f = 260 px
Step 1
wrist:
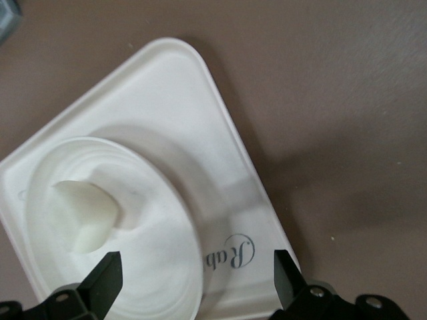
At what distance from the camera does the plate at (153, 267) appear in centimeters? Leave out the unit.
24.8
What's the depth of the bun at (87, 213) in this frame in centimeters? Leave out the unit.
22.3
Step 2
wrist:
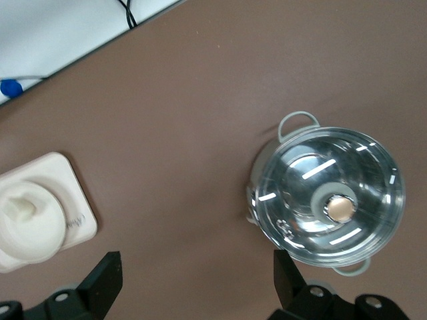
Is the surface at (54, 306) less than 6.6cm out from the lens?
No
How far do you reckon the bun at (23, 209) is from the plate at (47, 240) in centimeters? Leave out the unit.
9.4
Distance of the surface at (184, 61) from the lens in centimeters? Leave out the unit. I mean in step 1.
20.4
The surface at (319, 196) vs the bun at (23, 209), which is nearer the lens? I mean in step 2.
surface at (319, 196)
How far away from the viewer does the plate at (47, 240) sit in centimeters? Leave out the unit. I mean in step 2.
63.6
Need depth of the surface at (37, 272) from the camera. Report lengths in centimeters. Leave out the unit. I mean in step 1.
31.9
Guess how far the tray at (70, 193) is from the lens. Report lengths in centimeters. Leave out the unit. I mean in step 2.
62.0
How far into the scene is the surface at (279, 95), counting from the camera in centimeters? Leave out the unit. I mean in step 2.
55.1
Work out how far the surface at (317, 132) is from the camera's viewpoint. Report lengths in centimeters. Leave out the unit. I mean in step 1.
17.8
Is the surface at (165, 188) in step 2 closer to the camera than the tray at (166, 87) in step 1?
No
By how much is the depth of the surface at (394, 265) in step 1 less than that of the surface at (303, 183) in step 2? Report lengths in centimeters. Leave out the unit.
36.6
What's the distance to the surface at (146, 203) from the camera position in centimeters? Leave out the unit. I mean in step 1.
23.9
